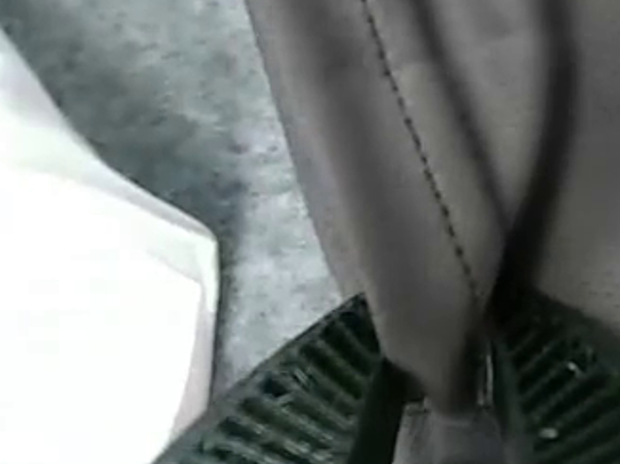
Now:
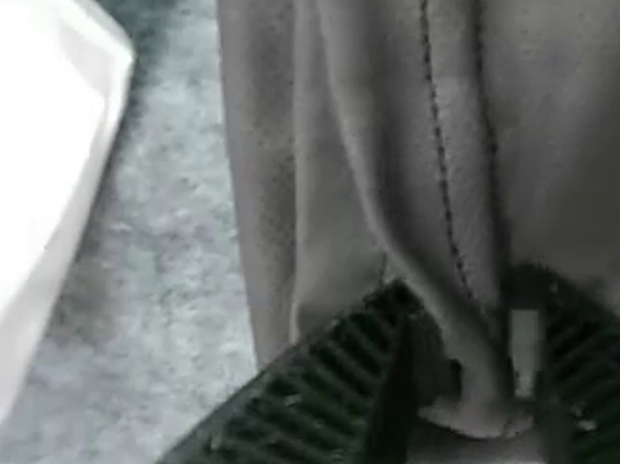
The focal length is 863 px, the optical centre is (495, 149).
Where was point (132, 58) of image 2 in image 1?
[214, 242]
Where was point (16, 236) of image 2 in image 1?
[150, 420]
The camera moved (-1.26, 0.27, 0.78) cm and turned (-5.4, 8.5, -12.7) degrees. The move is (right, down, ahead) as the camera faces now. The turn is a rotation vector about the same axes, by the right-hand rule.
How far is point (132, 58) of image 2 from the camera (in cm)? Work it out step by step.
In image 1: (214, 242)
Lens distortion: small
Without the rotation = (214, 242) rotated by (5.4, -8.5, 12.7) degrees = (60, 82)
Shift in x = 60 - 132 = -72 px
Pixels from centre = 60 - 495 = -435 px
Depth = (focal length * move right - pixels from centre * move ahead) / shift = (863 * (-1.26) - (-435) * 0.78) / (-72) = (-1087.38 - (-339.3)) / (-72) = -748.08 / (-72) = 10.4 cm
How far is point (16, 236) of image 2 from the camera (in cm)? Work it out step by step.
In image 1: (150, 420)
Lens distortion: small
Without the rotation = (150, 420) rotated by (5.4, -8.5, 12.7) degrees = (-45, 250)
Shift in x = -45 - 16 = -61 px
Pixels from centre = -45 - 495 = -540 px
Depth = (focal length * move right - pixels from centre * move ahead) / shift = (863 * (-1.26) - (-540) * 0.78) / (-61) = (-1087.38 - (-421.2)) / (-61) = -666.18 / (-61) = 10.9 cm
